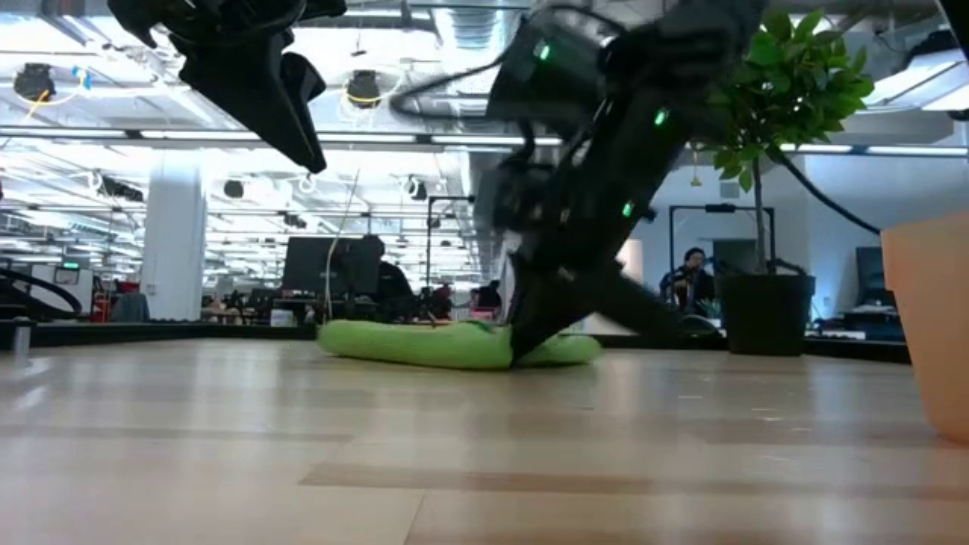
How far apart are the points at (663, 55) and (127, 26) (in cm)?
29.9
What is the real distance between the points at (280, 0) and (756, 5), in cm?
31.4
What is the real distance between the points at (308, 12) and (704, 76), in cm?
27.0
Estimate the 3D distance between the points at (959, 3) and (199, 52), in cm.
53.9
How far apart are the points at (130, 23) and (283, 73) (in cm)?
12.0
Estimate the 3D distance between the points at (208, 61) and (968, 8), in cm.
53.7
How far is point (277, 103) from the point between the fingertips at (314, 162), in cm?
4.3
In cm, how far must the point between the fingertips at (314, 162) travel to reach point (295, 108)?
4.8
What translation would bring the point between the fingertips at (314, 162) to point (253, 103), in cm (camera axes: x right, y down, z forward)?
-2.6, -2.9, -3.0
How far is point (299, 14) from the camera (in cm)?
34.0
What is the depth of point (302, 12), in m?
0.339
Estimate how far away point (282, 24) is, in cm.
34.1
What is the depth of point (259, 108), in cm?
29.7
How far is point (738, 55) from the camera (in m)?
0.317
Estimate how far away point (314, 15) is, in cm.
34.4
